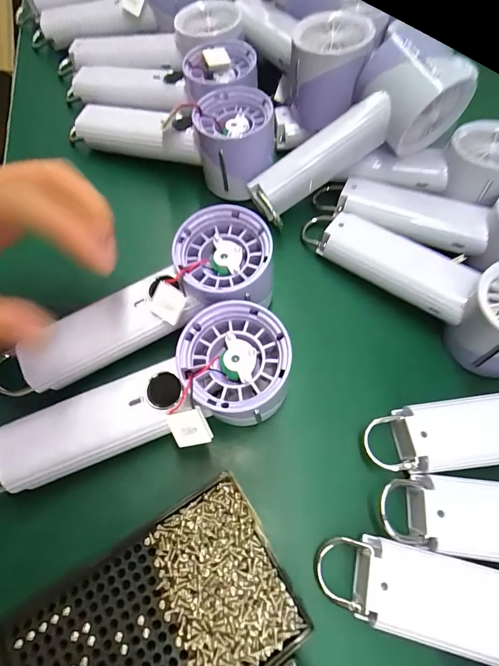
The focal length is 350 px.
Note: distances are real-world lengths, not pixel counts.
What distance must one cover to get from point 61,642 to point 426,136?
41.5 cm

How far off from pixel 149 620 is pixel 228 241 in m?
0.218

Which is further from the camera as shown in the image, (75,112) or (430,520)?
(75,112)

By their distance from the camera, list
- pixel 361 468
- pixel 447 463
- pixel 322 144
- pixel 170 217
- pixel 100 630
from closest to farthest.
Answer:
pixel 100 630 → pixel 447 463 → pixel 361 468 → pixel 322 144 → pixel 170 217

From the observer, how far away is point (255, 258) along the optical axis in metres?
0.229

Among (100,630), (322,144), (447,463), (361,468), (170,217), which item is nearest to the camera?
(100,630)

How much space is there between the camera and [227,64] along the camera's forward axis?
29.9 cm

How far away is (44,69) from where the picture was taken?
39.1 centimetres

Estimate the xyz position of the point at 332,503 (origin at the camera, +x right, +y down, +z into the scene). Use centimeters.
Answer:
(5.6, 11.4, 23.7)

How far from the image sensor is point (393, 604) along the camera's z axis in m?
0.179

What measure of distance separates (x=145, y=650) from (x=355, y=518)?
0.453 feet

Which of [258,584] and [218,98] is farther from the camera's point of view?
[218,98]

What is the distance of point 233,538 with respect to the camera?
19.3cm

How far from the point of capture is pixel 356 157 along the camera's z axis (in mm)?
289

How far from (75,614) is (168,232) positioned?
0.290 meters

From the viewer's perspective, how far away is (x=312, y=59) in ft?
0.868

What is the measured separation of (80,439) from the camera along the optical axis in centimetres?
20.4

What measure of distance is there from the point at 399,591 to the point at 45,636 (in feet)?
0.597

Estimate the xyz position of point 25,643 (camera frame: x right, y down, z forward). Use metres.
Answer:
(-0.112, 0.154, 0.176)

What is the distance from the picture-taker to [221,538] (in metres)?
0.193

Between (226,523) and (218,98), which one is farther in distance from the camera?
(218,98)

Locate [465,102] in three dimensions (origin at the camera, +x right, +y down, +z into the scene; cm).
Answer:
(16.6, -17.7, 27.1)

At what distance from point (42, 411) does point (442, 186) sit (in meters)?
0.347
